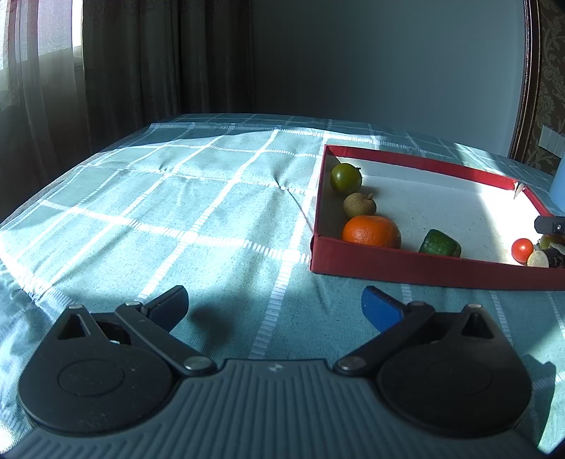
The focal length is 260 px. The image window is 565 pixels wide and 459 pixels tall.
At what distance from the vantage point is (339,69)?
0.98 metres

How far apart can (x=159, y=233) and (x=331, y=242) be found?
14.9 centimetres

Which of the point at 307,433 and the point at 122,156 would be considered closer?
the point at 307,433

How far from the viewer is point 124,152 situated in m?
0.40

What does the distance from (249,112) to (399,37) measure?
0.82 meters

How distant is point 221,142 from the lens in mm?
410

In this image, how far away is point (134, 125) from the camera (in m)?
0.75

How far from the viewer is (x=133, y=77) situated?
0.66 m

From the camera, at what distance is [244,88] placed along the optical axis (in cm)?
118.0

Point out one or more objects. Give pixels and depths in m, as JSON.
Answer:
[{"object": "teal checked tablecloth", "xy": [177, 212], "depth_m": 0.246}, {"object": "tray", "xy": [424, 274], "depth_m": 0.164}]

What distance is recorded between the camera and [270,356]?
0.13m

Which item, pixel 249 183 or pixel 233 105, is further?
pixel 233 105

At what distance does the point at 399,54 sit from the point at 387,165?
2.933 feet

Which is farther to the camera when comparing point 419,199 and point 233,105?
point 233,105

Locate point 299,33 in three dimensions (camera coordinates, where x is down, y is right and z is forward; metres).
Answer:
(-0.867, 0.106, 0.961)

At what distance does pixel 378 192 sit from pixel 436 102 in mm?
926

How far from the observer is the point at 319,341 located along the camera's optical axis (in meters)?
0.14

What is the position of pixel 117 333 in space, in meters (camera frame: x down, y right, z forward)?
(0.042, -0.061, 0.081)
